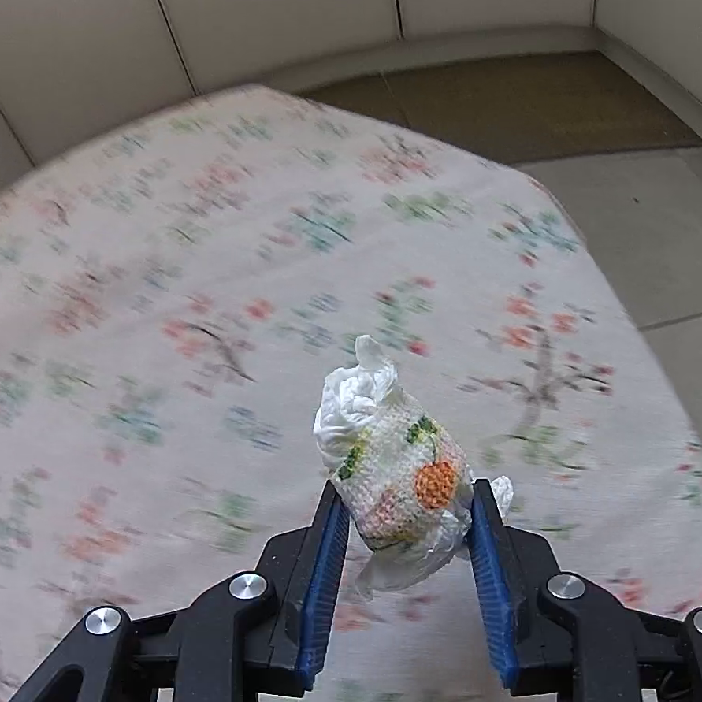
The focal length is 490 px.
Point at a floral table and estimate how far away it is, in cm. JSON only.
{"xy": [57, 351], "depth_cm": 21.3}
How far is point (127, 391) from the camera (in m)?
0.20
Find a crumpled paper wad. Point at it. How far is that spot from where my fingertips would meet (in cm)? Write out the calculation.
Where the fingertips would meet: pixel (409, 503), depth ≈ 13.1 cm
Crumpled paper wad: pixel (399, 473), depth ≈ 10.1 cm
Ahead = object depth - fingertip depth = 10.1 - 13.1 = -3.0 cm
Right of the fingertips ≈ -0.2 cm
Down from the fingertips ≈ -1.4 cm
Straight-line distance = sqrt(ahead^2 + right^2 + down^2) = sqrt((-3.0)^2 + (-0.2)^2 + (-1.4)^2) = 3.3 cm
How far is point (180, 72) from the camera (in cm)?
69.2
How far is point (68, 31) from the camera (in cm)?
52.7
